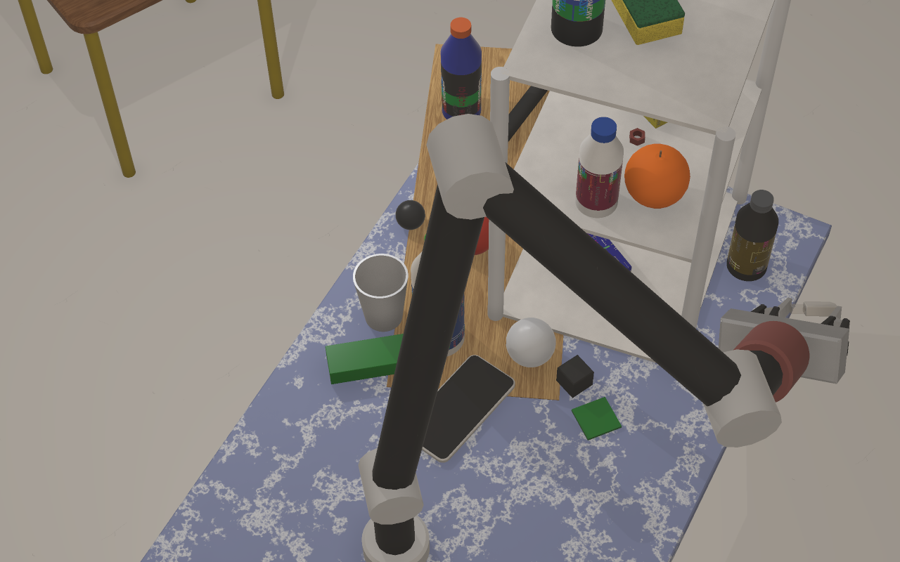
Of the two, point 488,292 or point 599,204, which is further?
point 488,292

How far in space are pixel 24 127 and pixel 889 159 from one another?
1.89m

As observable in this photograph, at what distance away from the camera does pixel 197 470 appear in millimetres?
2954

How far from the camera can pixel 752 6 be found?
183.7cm

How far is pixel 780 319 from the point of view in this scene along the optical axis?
5.302 ft

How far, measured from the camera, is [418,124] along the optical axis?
3.46m

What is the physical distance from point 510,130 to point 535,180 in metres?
0.36

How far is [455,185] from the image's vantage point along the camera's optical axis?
1354 millimetres

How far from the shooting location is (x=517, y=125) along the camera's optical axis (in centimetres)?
234.5

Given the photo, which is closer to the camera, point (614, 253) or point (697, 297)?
point (697, 297)

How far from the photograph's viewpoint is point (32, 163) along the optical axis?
3403 mm

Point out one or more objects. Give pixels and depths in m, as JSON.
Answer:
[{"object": "bottle", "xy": [460, 72], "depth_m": 2.281}, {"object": "block", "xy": [363, 358], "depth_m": 2.096}]

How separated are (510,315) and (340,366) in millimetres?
248

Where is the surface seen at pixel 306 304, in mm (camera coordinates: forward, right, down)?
(3174, -291, 48)

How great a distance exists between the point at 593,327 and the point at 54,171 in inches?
65.14

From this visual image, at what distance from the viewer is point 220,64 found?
356.9cm

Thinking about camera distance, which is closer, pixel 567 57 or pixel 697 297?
pixel 567 57

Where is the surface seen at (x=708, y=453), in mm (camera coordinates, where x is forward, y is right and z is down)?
(2037, 335, 224)
